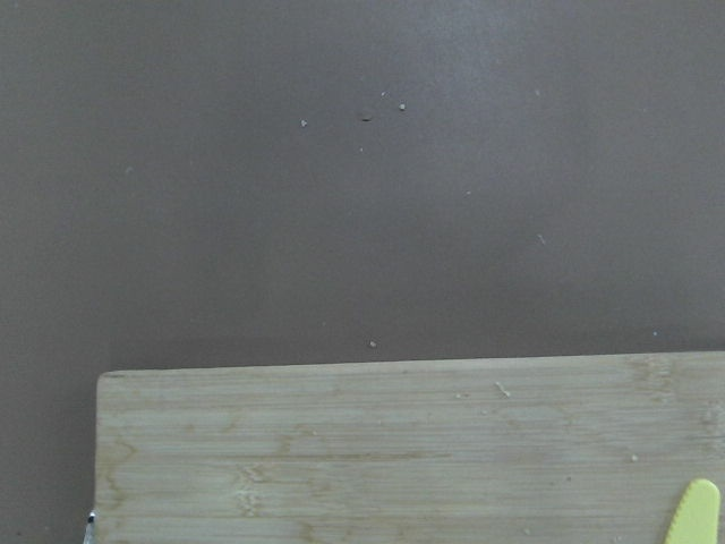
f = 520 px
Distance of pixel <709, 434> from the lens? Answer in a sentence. Relative to the camera, pixel <709, 434> sits at a depth of 21.4 centimetres.
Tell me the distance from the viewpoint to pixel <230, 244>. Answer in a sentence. The camera sees pixel <230, 244> at a depth of 26.5 centimetres.
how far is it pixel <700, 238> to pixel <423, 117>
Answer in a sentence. The distance from pixel <700, 238> to pixel <423, 117> is 14.2 centimetres.
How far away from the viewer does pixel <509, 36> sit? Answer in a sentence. The range from the camera to pixel <509, 36> is 26.3 centimetres.
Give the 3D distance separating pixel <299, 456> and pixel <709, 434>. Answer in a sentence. In the real scene, pixel <299, 456> and pixel <709, 434> are separated by 17.1 centimetres, point to point.
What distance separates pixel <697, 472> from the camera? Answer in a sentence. Seen from the camera, pixel <697, 472> lies at a depth of 21.2 centimetres.
